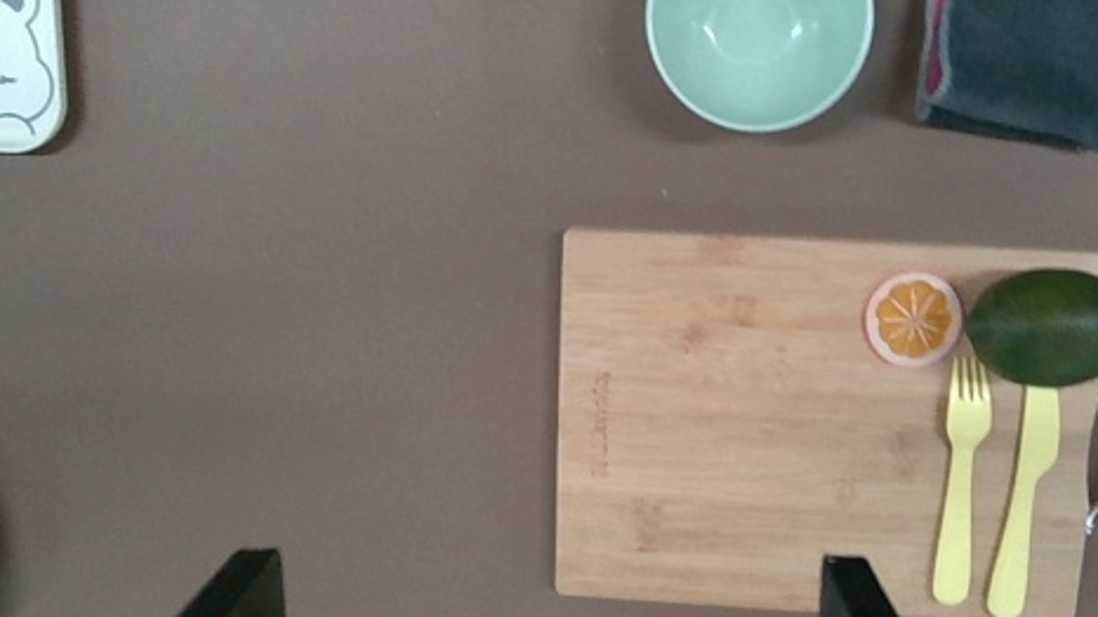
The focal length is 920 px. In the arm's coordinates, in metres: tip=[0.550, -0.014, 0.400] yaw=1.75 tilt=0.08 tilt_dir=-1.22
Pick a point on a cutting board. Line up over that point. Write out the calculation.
Cutting board: at (738, 436)
Where the gripper would land: (645, 261)
Error right in the image ≈ 0.056 m
Error up in the image ≈ -0.112 m
Image right, in the arm's axes = (cos(yaw), sin(yaw)) = (cos(1.75), sin(1.75)) = (-0.178, 0.984)
Image up, in the arm's axes = (-sin(yaw), cos(yaw)) = (-0.984, -0.178)
Move = error right × image right + error up × image up = 0.056 × (-0.178, 0.984) + (-0.112) × (-0.984, -0.178) = (0.100, 0.075) m
Target = tip + move = (0.550, -0.014) + (0.100, 0.075) = (0.650, 0.061) m
Length of the move = √(0.100² + 0.075²) = 0.125 m
Already lined up (within 0.02 m)? 0.125 ≥ 0.02, so no
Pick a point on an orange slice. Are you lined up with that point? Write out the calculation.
Orange slice: at (910, 319)
Where the gripper would land: (645, 261)
Error right in the image ≈ 0.158 m
Error up in the image ≈ -0.036 m
Image right, in the arm's axes = (cos(yaw), sin(yaw)) = (cos(1.75), sin(1.75)) = (-0.178, 0.984)
Image up, in the arm's axes = (-sin(yaw), cos(yaw)) = (-0.984, -0.178)
Move = error right × image right + error up × image up = 0.158 × (-0.178, 0.984) + (-0.036) × (-0.984, -0.178) = (0.007, 0.162) m
Target = tip + move = (0.550, -0.014) + (0.007, 0.162) = (0.557, 0.148) m
Length of the move = √(0.007² + 0.162²) = 0.162 m
Lined up (within 0.02 m)? 0.162 ≥ 0.02, so no
